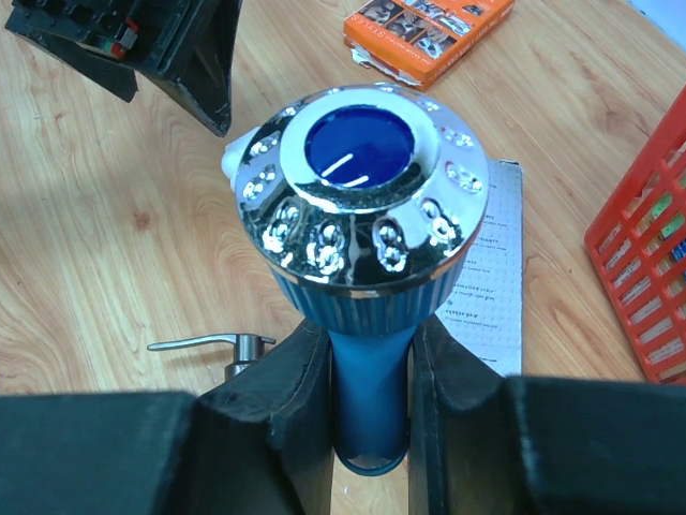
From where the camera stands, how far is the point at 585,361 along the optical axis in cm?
32.1

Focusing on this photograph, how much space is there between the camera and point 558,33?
1.603ft

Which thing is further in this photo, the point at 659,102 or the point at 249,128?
the point at 659,102

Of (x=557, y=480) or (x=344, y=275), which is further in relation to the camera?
(x=344, y=275)

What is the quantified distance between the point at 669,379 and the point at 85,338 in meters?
0.39

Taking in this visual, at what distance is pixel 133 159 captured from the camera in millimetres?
379

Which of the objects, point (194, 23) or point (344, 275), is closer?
point (344, 275)

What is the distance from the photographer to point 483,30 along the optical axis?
46.2 cm

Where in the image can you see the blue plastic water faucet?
[361, 182]

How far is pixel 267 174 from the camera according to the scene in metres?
0.08

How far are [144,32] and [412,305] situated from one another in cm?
23.3

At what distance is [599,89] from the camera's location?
0.45m

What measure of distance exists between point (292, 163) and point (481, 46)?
469mm

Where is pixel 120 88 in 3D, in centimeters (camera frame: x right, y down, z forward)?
(-15.8, -12.0, 33.5)

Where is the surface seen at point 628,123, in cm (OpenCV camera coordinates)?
(28.1, -13.1, 43.2)

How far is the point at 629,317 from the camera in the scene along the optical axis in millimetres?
315

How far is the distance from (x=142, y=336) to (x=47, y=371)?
5.8cm

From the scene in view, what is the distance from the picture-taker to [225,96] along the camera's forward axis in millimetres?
295
